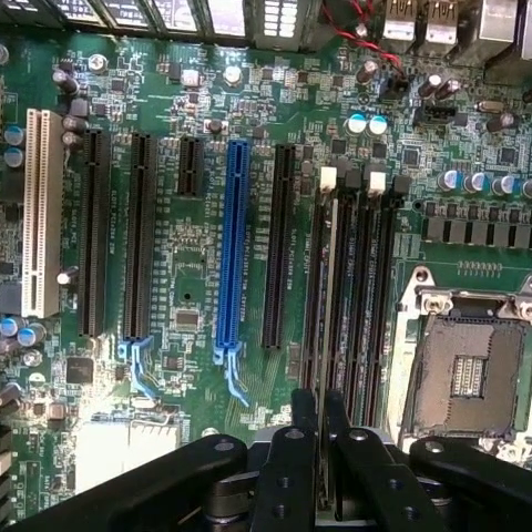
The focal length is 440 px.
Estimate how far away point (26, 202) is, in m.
0.18
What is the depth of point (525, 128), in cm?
20.1
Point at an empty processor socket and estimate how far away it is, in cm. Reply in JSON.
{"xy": [474, 367], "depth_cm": 20.8}
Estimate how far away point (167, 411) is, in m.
0.20
